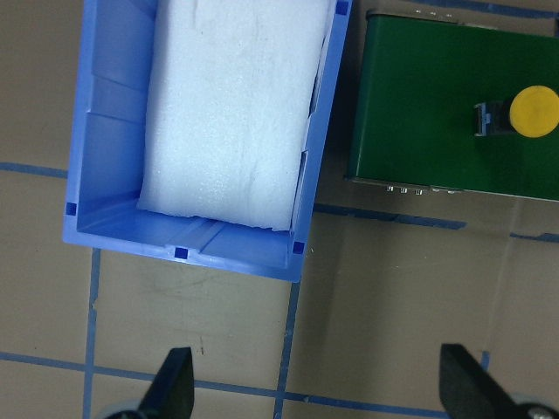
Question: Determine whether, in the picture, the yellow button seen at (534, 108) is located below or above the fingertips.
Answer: Above.

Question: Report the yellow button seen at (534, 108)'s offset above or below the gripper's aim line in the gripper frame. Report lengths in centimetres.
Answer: 11.7 cm up.

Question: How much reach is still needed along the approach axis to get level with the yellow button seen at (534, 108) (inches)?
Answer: Around 6.0 in.

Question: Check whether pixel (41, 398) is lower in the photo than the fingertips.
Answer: Yes.

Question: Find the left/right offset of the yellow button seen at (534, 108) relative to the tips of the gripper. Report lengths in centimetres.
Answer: 17.3 cm to the right.

